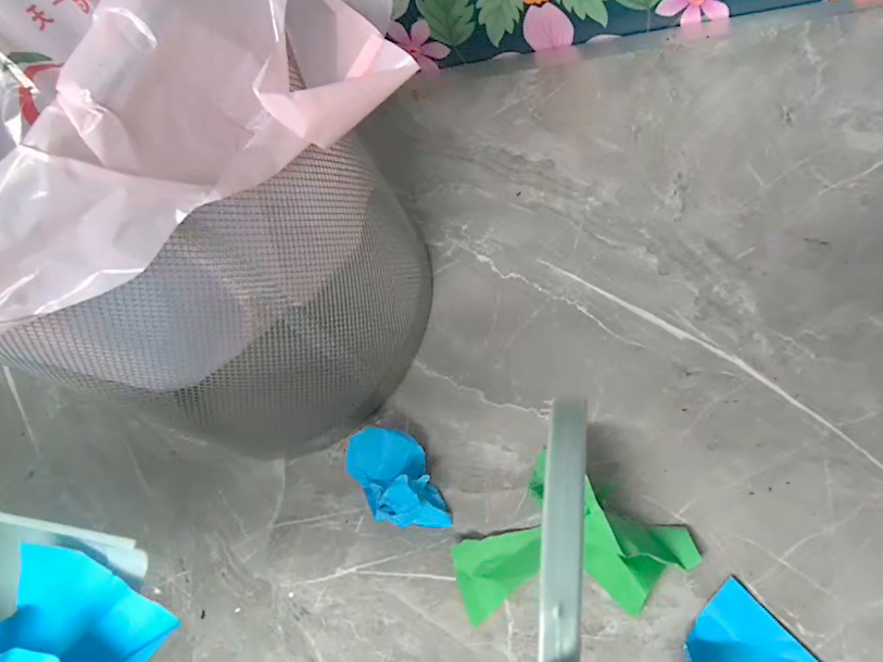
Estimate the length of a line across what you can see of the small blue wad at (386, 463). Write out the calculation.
True span ≈ 6.8 cm
Edge pixels: (371, 427), (413, 526)
Apparent span = sqrt((413 - 371)^2 + (526 - 427)^2) = 108 px
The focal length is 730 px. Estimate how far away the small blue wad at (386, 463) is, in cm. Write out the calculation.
Distance = focal length * true span / apparent span = 730 * 6.8 / 108 = 46.0 cm
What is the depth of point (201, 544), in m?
0.508
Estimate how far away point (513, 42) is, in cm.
62.4
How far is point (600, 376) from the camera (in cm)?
46.9
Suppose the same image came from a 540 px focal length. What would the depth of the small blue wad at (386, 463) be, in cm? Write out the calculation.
Distance = focal length * true span / apparent span = 540 * 6.8 / 108 = 34.0 cm
